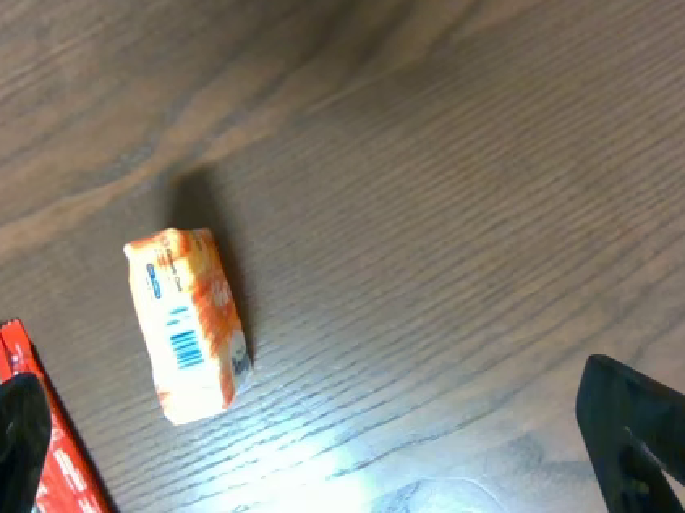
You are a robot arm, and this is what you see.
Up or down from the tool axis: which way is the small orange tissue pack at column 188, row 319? For pointing at the small orange tissue pack at column 188, row 319, the required vertical shift in the gripper frame is down.
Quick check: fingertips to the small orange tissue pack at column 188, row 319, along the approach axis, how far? 9.7 cm.
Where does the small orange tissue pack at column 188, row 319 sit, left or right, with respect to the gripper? It's left for the small orange tissue pack at column 188, row 319.
